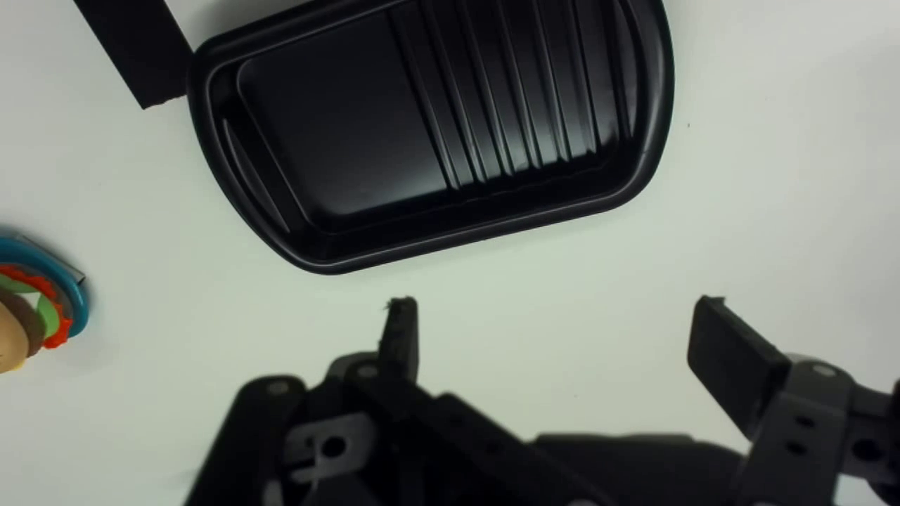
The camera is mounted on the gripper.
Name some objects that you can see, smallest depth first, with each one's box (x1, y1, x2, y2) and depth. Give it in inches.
1. black strip: [75, 0, 193, 109], 11.6 in
2. black plastic tray: [188, 0, 674, 273], 12.4 in
3. toy hamburger: [0, 237, 88, 373], 14.8 in

